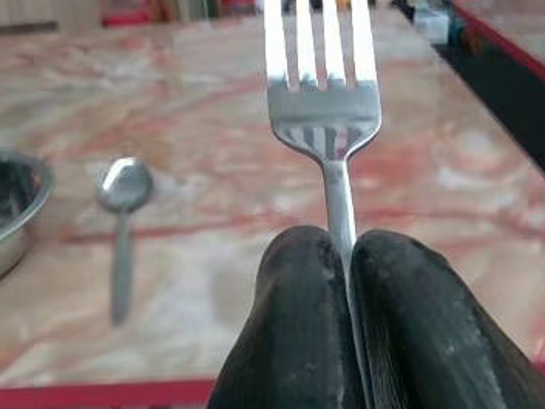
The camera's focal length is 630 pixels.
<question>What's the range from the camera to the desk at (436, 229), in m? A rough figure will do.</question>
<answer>It's about 0.36 meters away.</answer>
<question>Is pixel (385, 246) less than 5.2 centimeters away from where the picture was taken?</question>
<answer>no</answer>
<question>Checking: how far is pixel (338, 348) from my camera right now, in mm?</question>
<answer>Roughly 65 millimeters from the viewpoint.</answer>
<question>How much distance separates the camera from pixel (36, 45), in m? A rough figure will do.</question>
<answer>Approximately 0.90 meters.</answer>
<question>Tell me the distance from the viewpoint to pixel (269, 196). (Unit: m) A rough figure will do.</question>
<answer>About 0.44 meters.</answer>
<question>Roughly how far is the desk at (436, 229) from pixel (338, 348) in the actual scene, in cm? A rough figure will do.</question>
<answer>That's roughly 30 centimeters.</answer>
